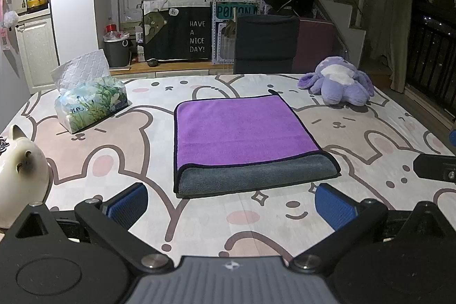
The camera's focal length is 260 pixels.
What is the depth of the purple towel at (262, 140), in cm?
55.5
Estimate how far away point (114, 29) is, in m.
2.166
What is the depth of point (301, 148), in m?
0.522
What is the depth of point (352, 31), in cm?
232.7
